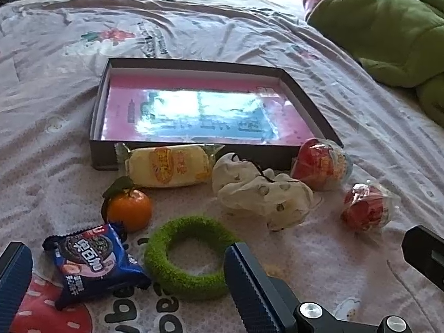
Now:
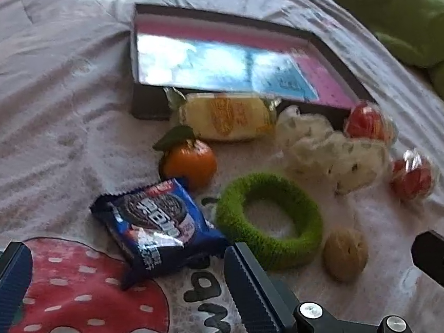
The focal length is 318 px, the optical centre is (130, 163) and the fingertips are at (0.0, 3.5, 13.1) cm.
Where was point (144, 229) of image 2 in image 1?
[75, 263]
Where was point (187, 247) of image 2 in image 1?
[106, 278]
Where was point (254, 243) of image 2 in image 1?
[167, 277]
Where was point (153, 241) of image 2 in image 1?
[79, 273]
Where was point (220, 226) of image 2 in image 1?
[144, 262]
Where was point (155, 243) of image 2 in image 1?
[80, 275]
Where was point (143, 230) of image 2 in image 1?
[74, 264]
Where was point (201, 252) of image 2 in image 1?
[121, 283]
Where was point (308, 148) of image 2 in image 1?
[229, 192]
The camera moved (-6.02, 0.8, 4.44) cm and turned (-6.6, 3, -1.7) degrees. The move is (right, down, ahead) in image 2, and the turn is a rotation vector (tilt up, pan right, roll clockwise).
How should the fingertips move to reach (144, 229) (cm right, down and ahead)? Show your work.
Match in image 1: (75, 263)
Lens distortion: small
Corrected for the turn = (75, 263) rotated by (6.6, -3, 1.7) degrees = (57, 223)
Disparity in x = 57 - 144 = -87 px
Pixels from centre = 57 - 130 = -73 px
Depth = (focal length × move right - pixels from centre × move ahead) / disparity = (318 × (-6.02) - (-73) × 4.44) / (-87) = (-1914.36 - (-324.12)) / (-87) = -1590.24 / (-87) = 18.3 cm
Right of the camera = (x - centre x) × depth / focal length = (144 - 130) × 18.3 / 318 = 0.8 cm
Down from the camera = (y - centre y) × depth / focal length = (229 - 163) × 18.3 / 318 = 3.8 cm
From the fingertips = (right, down, depth) - fingertips = (0.8, 3.8, 18.3) - (0.0, 3.5, 13.1) = (0.8, 0.3, 5.2) cm
Between the fingers? no
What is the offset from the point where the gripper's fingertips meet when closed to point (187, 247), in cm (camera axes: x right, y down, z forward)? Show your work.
Match in image 1: (106, 278)
Lens distortion: small
Corrected for the turn = (106, 278) rotated by (6.6, -3, 1.7) degrees = (87, 238)
Disparity in x = 87 - 187 = -100 px
Pixels from centre = 87 - 130 = -43 px
Depth = (focal length × move right - pixels from centre × move ahead) / disparity = (318 × (-6.02) - (-43) × 4.44) / (-100) = (-1914.36 - (-190.92)) / (-100) = -1723.44 / (-100) = 17.2 cm
Right of the camera ≈ 3.2 cm
Down from the camera ≈ 4.7 cm
From the fingertips = (right, down, depth) - fingertips = (3.2, 4.7, 17.2) - (0.0, 3.5, 13.1) = (3.2, 1.2, 4.1) cm
Between the fingers? no
